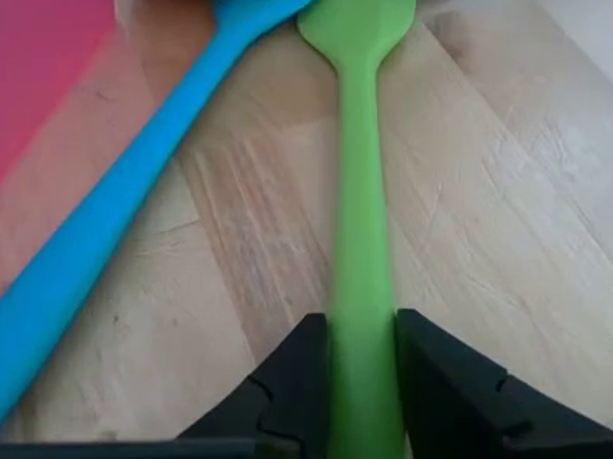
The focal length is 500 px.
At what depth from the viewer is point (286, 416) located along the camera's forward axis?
6.3cm

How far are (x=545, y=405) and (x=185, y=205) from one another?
99mm

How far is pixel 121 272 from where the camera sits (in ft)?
0.41

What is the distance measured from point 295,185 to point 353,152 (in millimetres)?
19

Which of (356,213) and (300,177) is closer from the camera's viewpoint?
(356,213)

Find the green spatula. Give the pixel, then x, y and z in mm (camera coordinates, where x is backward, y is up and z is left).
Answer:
[362, 191], at (-123, 9, -14)

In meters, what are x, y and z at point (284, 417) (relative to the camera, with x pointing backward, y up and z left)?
(-0.062, -0.024, 0.003)

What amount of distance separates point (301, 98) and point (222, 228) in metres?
0.05

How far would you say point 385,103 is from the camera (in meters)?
0.15

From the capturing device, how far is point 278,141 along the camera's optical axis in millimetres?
146

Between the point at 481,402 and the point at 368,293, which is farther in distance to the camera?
the point at 368,293

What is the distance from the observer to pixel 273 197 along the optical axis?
0.450ft

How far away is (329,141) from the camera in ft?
0.48

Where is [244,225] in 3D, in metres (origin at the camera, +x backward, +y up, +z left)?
(-0.133, 0.001, 0.016)

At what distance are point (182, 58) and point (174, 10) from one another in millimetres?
23

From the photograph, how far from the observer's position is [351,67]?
0.487 ft

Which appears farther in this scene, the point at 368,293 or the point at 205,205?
the point at 205,205

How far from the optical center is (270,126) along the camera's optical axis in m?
0.15
